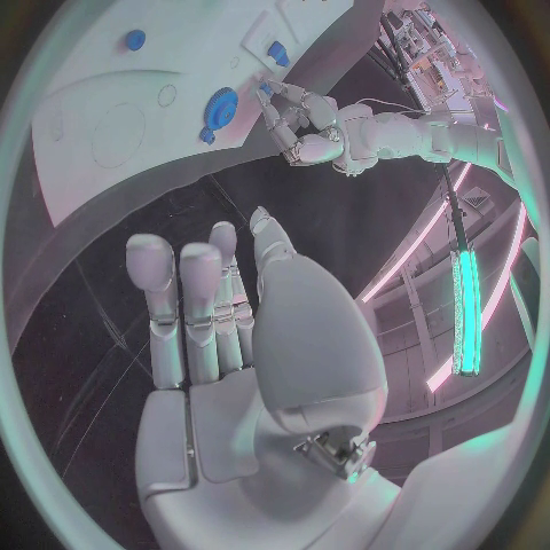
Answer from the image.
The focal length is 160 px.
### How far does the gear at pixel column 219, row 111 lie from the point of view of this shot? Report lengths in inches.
About 6.9 in.

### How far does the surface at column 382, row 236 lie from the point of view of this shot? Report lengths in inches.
About 34.2 in.

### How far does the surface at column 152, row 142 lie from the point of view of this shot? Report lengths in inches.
About 5.5 in.

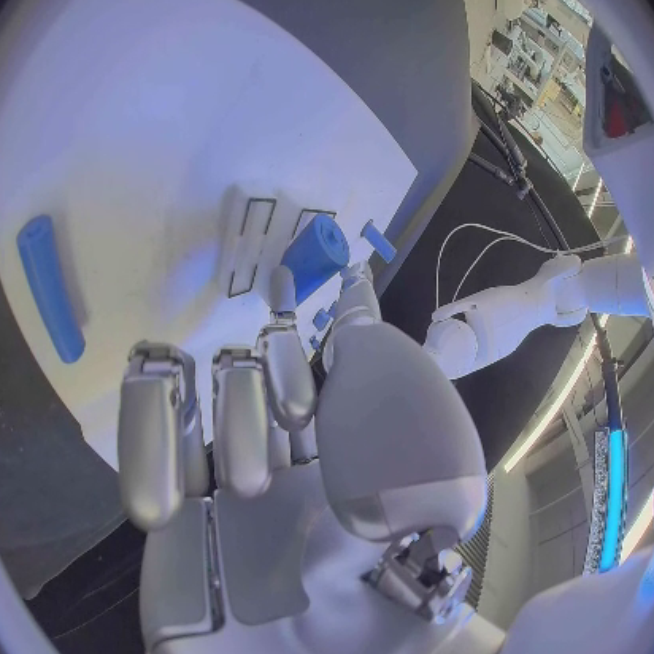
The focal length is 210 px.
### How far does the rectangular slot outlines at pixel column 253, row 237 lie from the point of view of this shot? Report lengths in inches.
About 4.6 in.

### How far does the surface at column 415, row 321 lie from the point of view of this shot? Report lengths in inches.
About 31.1 in.

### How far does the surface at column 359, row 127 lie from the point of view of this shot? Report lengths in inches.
About 5.4 in.

